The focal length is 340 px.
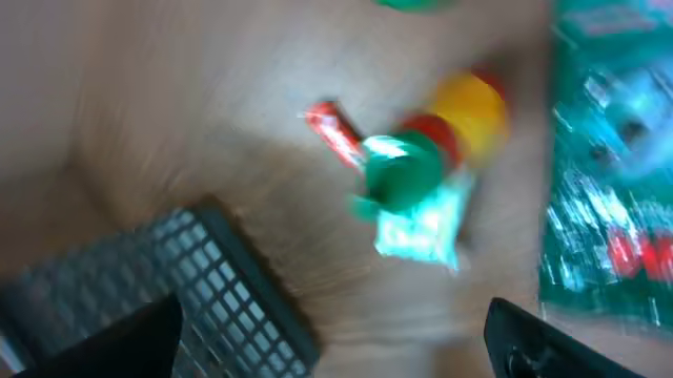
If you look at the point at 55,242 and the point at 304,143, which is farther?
the point at 55,242

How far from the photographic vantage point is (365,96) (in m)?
0.316

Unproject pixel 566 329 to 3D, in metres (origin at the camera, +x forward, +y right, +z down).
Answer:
(0.306, 0.211, 0.128)

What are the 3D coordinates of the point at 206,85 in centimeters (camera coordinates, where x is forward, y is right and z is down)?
(42.9, -16.0, -13.0)

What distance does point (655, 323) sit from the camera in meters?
0.251

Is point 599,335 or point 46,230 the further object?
point 46,230

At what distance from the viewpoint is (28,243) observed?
27.49 inches

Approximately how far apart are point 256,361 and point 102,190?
559 millimetres

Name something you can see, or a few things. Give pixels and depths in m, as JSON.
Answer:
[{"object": "packet", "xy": [421, 225], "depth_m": 0.299}, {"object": "bottle", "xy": [405, 169], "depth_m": 0.189}, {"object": "bag", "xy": [610, 189], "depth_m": 0.231}]

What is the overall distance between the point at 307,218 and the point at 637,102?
0.325 m

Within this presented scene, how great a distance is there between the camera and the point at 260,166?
0.437m

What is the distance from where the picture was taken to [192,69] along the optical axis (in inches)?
16.95

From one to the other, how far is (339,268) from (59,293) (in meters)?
0.306

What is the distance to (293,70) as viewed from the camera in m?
0.348

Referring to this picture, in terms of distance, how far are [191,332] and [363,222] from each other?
254mm

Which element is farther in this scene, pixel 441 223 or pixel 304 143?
pixel 304 143

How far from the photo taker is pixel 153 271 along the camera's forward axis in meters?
0.424

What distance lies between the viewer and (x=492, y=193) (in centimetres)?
29.0
